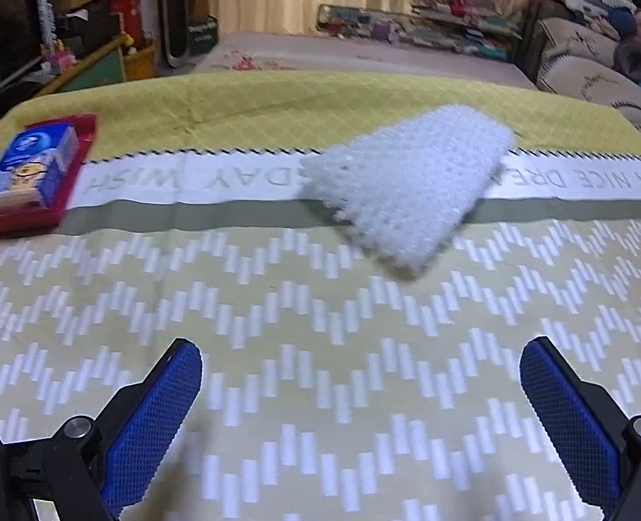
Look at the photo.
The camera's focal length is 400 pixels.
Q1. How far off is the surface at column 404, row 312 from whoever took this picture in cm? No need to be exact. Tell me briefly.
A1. About 17 centimetres.

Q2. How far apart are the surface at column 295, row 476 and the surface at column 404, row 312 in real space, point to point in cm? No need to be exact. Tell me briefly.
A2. roughly 8 centimetres

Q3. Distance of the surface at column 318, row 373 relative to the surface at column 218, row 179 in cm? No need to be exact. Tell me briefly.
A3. They're about 13 centimetres apart.

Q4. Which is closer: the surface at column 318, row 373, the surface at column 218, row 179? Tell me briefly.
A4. Pretty sure it's the surface at column 318, row 373.

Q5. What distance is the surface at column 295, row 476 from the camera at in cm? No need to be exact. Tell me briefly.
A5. The depth is 12 centimetres.

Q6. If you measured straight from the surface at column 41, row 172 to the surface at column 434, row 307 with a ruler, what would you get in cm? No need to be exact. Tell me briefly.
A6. Around 23 centimetres.

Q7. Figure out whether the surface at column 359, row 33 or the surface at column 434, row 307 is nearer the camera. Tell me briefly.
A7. The surface at column 434, row 307 is closest.

